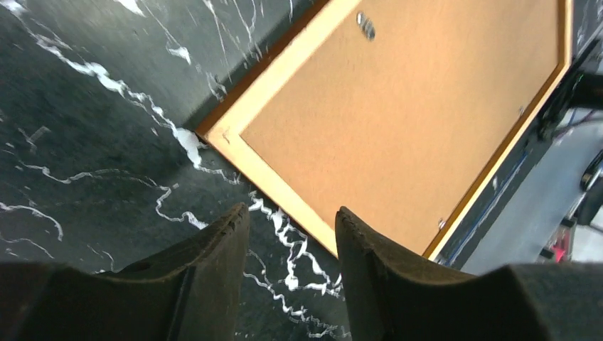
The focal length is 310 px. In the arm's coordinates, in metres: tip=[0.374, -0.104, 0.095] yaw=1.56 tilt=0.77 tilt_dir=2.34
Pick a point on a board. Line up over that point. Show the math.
Board: pixel (369, 123)
Going straight down, the gripper lands at: (239, 173)
Gap right in the picture ≈ 0.125 m
Gap up in the picture ≈ 0.015 m
Picture right, in the arm's axes = (cos(yaw), sin(yaw)) = (cos(1.56), sin(1.56)) = (0.011, 1.000)
Picture up, in the arm's axes = (-sin(yaw), cos(yaw)) = (-1.000, 0.011)
Move = gap right × picture right + gap up × picture up = 0.125 × (0.011, 1.000) + 0.015 × (-1.000, 0.011) = (-0.014, 0.125) m
Goal = tip + move = (0.374, -0.104) + (-0.014, 0.125) = (0.360, 0.021) m
Distance to move = √((-0.014)² + 0.125²) = 0.126 m
Lined up to begin with (within 0.02 m)? 0.126 ≥ 0.02, so no
